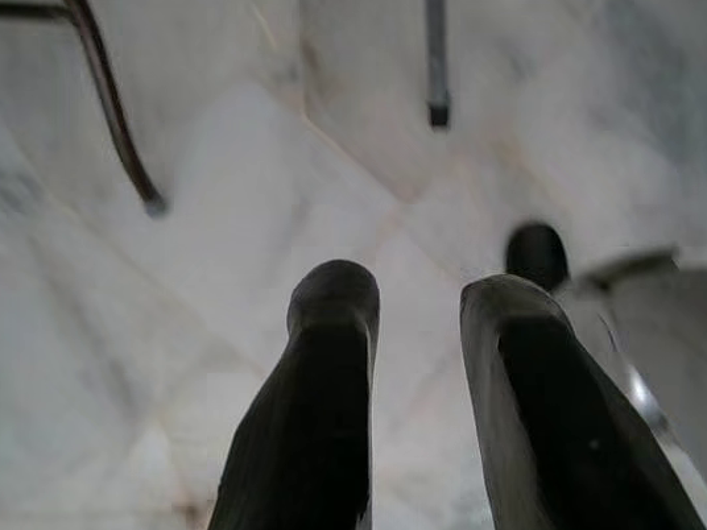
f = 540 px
Prompt: Say the depth of pixel (242,156). (Unit: centimetres) Return JSON.
Response: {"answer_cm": 66.2}

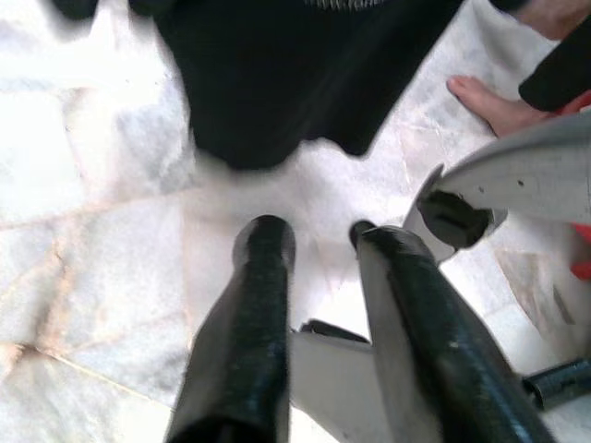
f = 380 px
Prompt: Say the depth of pixel (165,216). (Unit: centimetres) Return JSON.
Response: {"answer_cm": 73.1}

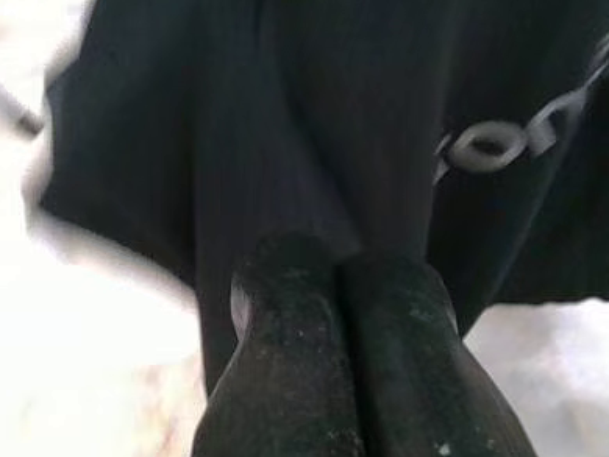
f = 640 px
Prompt: Say the depth of pixel (608,326). (Unit: centimetres) Return JSON.
Response: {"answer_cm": 74.7}

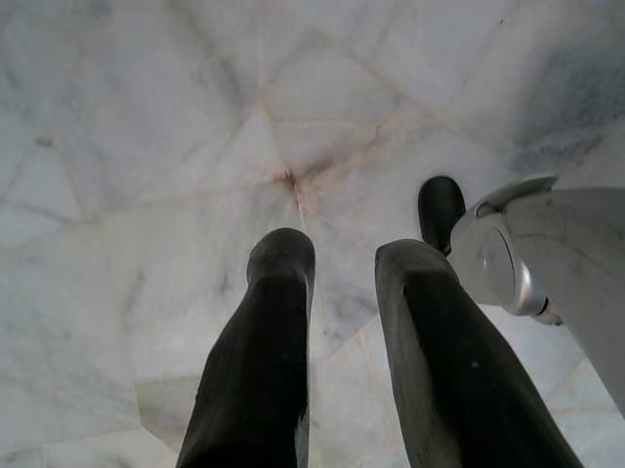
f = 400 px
Prompt: Say the depth of pixel (243,210). (Unit: centimetres) Return JSON.
Response: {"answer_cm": 66.7}

